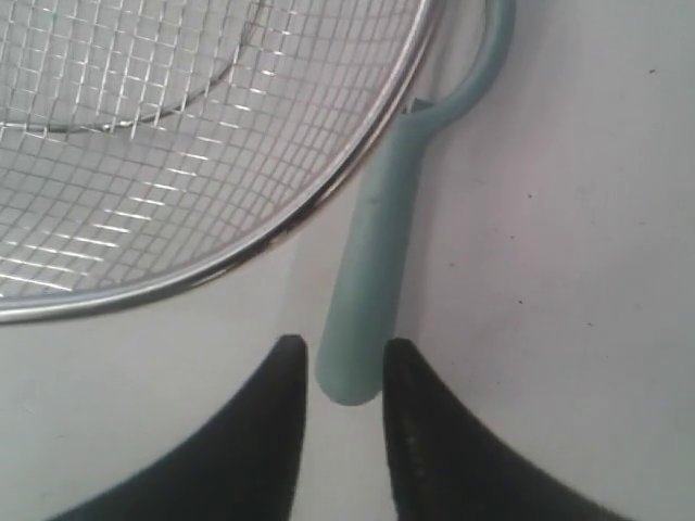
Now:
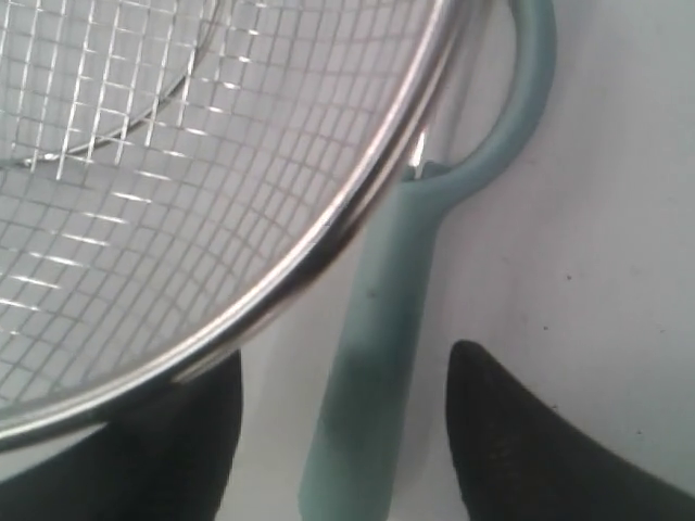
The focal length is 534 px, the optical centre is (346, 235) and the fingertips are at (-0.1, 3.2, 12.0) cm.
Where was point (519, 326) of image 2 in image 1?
[490, 235]
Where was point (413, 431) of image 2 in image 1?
[406, 319]
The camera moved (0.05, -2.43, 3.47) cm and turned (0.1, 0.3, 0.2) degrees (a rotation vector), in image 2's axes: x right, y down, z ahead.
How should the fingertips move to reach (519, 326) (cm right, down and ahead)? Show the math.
Same point in image 1: (490, 235)
Lens distortion: small
Corrected for the turn = (490, 235) rotated by (-0.1, -0.3, -0.2) degrees = (487, 235)
Parallax in y = 235 − 326 = -91 px
Pixels from centre = 235 − 235 = 0 px
Depth = (focal length × move down − pixels from centre × move ahead) ÷ parallax = (534 × (-2.43) − 0 × 3.47) ÷ (-91) = (-1297.62 − 0) ÷ (-91) = -1297.62 ÷ (-91) = 14.3 cm
Right of the camera = (x − centre x) × depth ÷ focal length = (519 − 346) × 14.3 ÷ 534 = 4.6 cm
Down from the camera = (y − centre y) × depth ÷ focal length = (326 − 235) × 14.3 ÷ 534 = 2.4 cm
Offset = (right, down, depth) − fingertips = (4.6, 2.4, 14.3) − (-0.1, 3.2, 12.0) = (4.7, -0.8, 2.3) cm
Would closing now pinch that exact spot? no
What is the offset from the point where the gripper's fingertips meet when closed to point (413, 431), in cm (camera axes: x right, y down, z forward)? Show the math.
Same point in image 1: (406, 319)
Lens distortion: small
Corrected for the turn = (406, 319) rotated by (-0.1, -0.3, -0.2) degrees = (403, 320)
Parallax in y = 320 − 431 = -111 px
Pixels from centre = 320 − 235 = 85 px
Depth = (focal length × move down − pixels from centre × move ahead) ÷ parallax = (534 × (-2.43) − 85 × 3.47) ÷ (-111) = (-1297.62 − 294.95) ÷ (-111) = -1592.57 ÷ (-111) = 14.3 cm
Right of the camera = (x − centre x) × depth ÷ focal length = (413 − 346) × 14.3 ÷ 534 = 1.8 cm
Down from the camera = (y − centre y) × depth ÷ focal length = (431 − 235) × 14.3 ÷ 534 = 5.2 cm
Offset = (right, down, depth) − fingertips = (1.8, 5.2, 14.3) − (-0.1, 3.2, 12.0) = (1.9, 2.0, 2.3) cm
Would closing now pinch that exact spot? no
